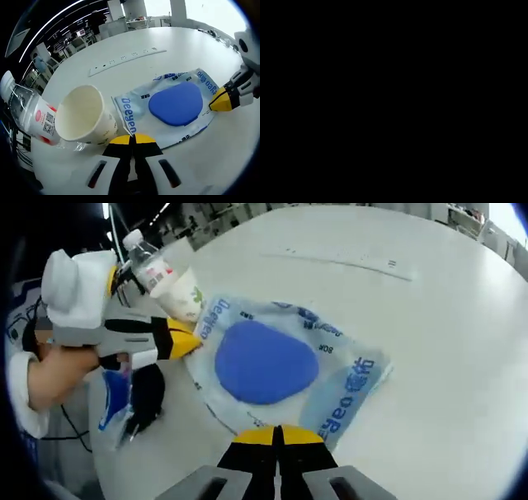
Prompt: Let me know the depth of pixel (96, 152). Answer in inches. Tell me briefly.
Response: That's 4.5 inches.

Prompt: Give me the depth of pixel (136, 119). Answer in inches. Tell me briefly.
Response: The camera is 5.1 inches from pixel (136, 119).

Prompt: The round white table at (183, 52) — depth in inches? Tell me briefly.
Response: It's roughly 9.8 inches from the lens.

Prompt: Pixel (59, 106) is how far from the round white table at (183, 52) in inches? Tell me briefly.
Response: Just about 14.7 inches.

Prompt: How far back from the lens is the paper cup at (83, 116) in inches? Tell me briefly.
Response: Somewhere near 4.2 inches.

